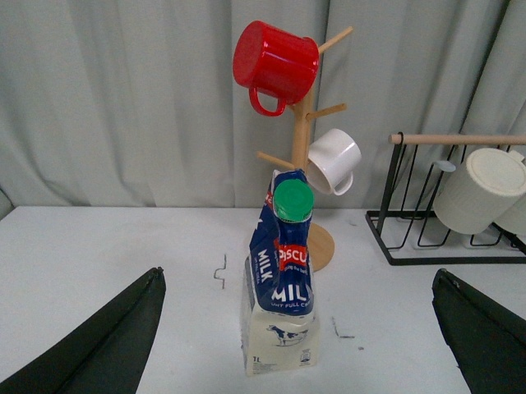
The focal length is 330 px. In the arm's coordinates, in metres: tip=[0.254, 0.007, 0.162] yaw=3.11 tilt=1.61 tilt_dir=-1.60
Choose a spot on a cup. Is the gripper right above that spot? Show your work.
Cup: pixel (274, 63)
Where the gripper would land: below the picture
Gap right in the picture ~ 0.001 m
Gap up in the picture ~ 0.272 m
Picture right, in the arm's axes = (cos(yaw), sin(yaw)) = (cos(3.11), sin(3.11)) = (-1.000, 0.032)
Picture up, in the arm's axes = (-sin(yaw), cos(yaw)) = (-0.032, -1.000)
Move = gap right * picture right + gap up * picture up = 0.001 * (-1.000, 0.032) + 0.272 * (-0.032, -1.000) = (-0.010, -0.272) m
Goal = tip + move = (0.254, 0.007) + (-0.010, -0.272) = (0.244, -0.265) m
Distance to move = sqrt((-0.010)**2 + (-0.272)**2) = 0.272 m
Lined up (within 0.02 m)? 0.272 >= 0.02, so no
